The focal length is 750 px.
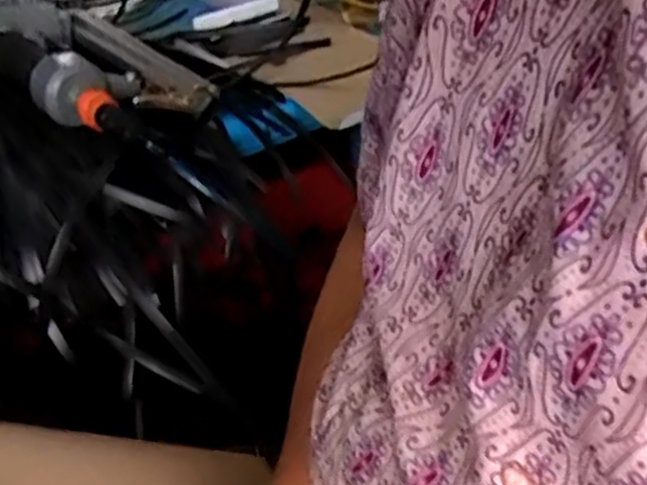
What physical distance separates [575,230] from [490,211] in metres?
0.047

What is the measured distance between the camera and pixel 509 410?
18.5cm

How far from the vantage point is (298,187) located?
2.352ft

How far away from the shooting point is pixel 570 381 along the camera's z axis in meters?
0.161

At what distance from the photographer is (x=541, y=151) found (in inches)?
7.76

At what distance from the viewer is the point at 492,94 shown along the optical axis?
0.217 m

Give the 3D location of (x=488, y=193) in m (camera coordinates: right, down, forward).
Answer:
(0.047, -0.013, 0.217)

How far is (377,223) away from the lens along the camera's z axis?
0.856 ft

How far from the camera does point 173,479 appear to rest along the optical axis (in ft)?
1.450

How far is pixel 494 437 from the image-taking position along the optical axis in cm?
18.4

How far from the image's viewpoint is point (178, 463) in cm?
45.8

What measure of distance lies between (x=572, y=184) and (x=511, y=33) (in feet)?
0.190

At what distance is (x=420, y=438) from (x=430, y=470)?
0.034 feet

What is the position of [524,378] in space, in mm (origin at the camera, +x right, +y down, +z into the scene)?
(48, 33, 176)

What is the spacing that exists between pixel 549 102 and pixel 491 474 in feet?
0.312

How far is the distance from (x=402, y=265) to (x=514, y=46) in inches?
2.96

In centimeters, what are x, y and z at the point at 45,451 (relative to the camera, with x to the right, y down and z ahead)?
(-17.5, 13.2, 45.7)
